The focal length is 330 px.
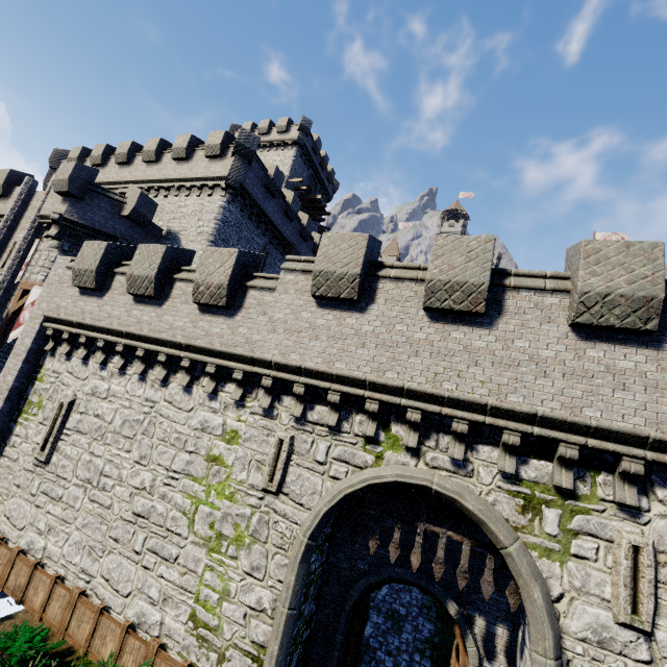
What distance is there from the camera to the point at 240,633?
25.5 feet

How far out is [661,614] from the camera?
225 inches

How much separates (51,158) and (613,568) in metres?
42.2

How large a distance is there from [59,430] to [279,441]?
28.0 feet

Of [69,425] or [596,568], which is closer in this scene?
[596,568]

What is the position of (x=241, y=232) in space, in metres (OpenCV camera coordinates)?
(-6.41, -6.99, 23.17)

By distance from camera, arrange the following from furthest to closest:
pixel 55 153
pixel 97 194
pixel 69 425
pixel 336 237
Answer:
1. pixel 55 153
2. pixel 97 194
3. pixel 69 425
4. pixel 336 237

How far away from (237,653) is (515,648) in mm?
6606

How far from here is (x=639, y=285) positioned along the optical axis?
639 centimetres

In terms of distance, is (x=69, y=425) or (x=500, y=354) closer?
(x=500, y=354)

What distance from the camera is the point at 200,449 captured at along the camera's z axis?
961 cm

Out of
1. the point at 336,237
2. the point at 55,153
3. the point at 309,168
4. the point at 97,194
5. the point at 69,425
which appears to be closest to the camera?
the point at 336,237

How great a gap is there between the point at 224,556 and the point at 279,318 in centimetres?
626

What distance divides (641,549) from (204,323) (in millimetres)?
11248

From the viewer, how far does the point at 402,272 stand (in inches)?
340

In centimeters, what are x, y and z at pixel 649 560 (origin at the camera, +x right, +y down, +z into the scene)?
(555, 398, 585)

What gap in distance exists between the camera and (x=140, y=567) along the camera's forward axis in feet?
29.9

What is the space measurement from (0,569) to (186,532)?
6.88 meters

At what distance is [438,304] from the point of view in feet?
25.5

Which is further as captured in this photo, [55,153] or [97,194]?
[55,153]

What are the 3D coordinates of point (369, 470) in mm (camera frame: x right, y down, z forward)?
(842, 3209, 7809)

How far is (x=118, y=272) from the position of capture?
40.5 feet

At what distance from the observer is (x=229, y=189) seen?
21891 millimetres
